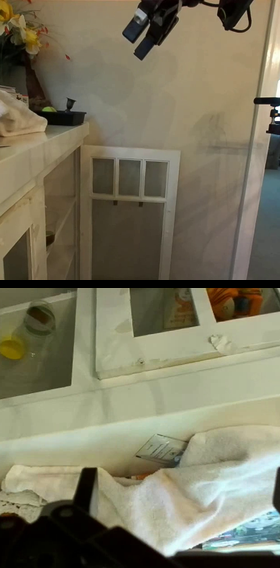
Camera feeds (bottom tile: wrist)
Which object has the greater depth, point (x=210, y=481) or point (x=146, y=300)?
point (x=146, y=300)
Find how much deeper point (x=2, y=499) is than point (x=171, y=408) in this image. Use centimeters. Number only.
8
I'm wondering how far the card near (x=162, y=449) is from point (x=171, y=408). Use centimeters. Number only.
8
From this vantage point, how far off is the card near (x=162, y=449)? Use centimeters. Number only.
46
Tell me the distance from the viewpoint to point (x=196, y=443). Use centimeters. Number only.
43
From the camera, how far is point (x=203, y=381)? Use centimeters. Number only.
42
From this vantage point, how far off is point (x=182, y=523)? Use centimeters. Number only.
45
